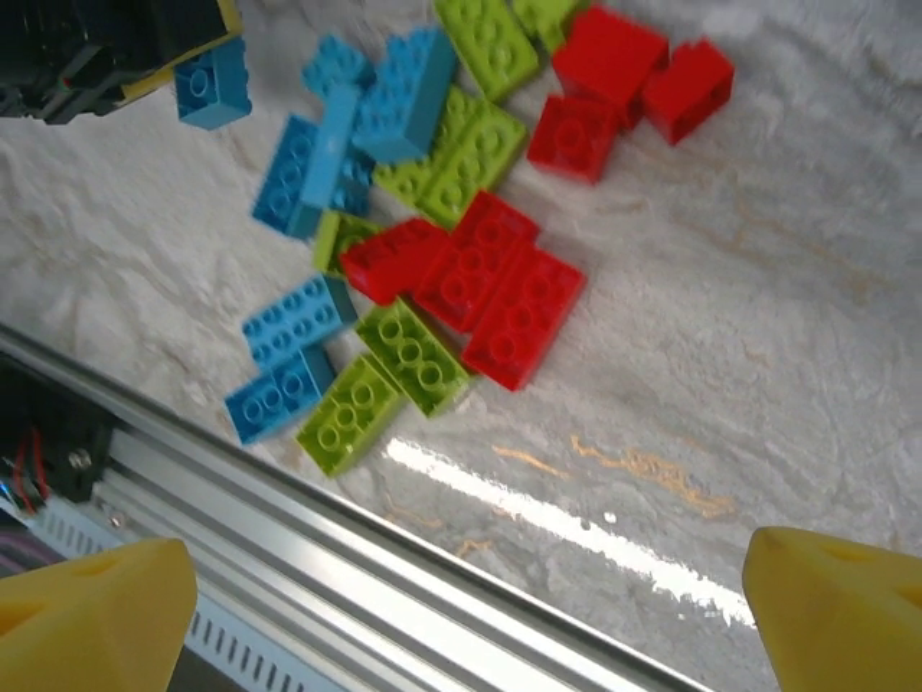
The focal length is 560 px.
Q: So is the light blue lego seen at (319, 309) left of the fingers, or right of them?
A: Left.
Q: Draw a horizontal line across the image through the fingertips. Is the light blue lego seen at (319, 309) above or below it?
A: Above.
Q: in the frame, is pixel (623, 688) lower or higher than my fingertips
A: Lower.
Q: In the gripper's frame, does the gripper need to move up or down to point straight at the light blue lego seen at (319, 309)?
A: Down.
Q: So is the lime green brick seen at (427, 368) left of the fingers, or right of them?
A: Left.
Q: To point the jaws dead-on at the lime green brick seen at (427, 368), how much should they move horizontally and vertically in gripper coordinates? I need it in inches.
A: 0.7 in to the left and 2.3 in down.
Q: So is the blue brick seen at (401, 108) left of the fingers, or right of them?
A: Left.
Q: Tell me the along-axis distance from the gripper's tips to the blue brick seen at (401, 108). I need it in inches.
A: 8.8 in.
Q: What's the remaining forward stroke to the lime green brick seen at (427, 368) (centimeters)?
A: 18.2 cm.
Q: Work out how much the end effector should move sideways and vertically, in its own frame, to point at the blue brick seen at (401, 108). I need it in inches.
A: 1.2 in to the left and 2.4 in up.
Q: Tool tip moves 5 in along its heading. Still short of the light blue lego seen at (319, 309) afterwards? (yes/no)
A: Yes.
